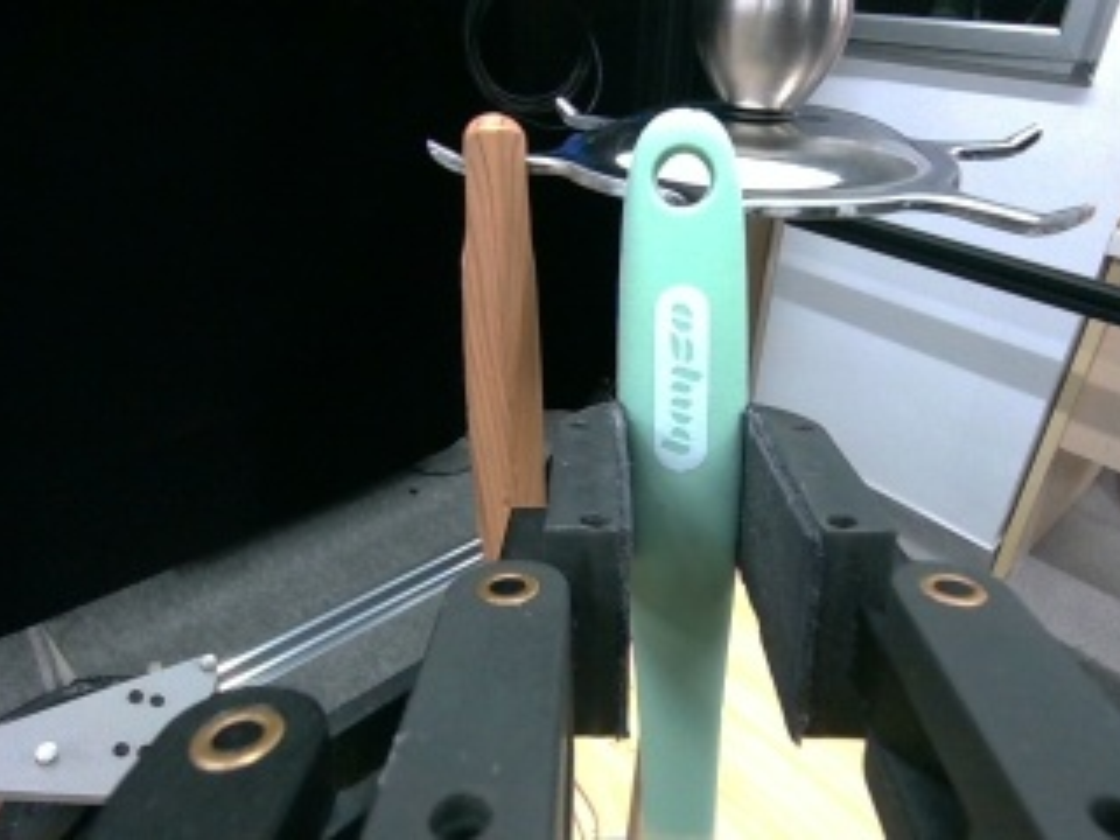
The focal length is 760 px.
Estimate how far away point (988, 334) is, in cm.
134.1
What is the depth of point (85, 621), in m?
1.32
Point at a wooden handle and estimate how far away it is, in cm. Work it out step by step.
Position in the image: (502, 337)
Opposite edges: (463, 338), (536, 335)
Span in pixels = sqrt((536 - 463)^2 + (338 - 335)^2) = 73 px
Real span ≈ 1.7 cm
Distance from the camera = focal length * real span / span in pixels = 760 * 1.7 / 73 = 17.7 cm
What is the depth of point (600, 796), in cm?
44.9
